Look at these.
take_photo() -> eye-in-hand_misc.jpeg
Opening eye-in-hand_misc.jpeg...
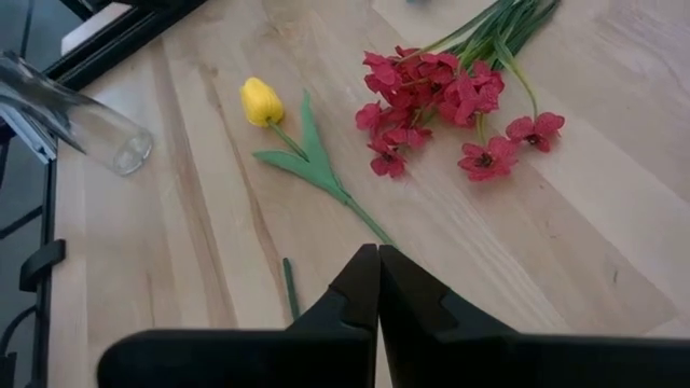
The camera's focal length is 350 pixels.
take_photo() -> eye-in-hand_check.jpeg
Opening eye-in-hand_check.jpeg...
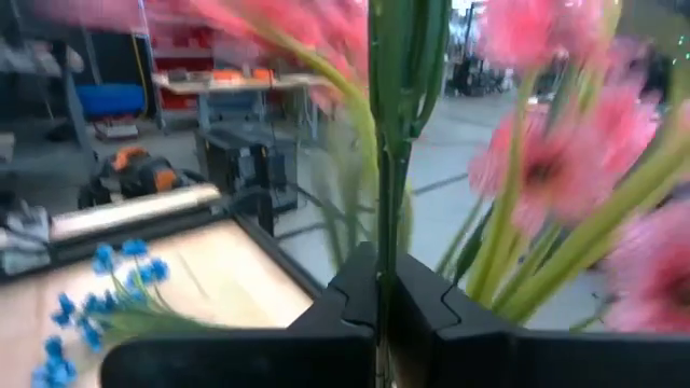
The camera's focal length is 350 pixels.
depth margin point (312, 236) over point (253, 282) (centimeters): 169.3
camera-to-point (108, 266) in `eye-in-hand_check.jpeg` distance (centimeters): 43.4
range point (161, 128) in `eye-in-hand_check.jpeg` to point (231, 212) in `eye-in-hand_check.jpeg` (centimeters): 382.9
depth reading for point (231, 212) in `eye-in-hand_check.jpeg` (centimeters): 67.7
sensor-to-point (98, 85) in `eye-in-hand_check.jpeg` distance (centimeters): 350.9
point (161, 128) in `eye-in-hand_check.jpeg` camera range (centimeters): 392.1
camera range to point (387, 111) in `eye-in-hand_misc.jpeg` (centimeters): 28.0
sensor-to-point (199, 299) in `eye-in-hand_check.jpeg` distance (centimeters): 48.7
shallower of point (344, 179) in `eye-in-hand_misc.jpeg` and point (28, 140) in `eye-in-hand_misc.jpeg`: point (344, 179) in `eye-in-hand_misc.jpeg`
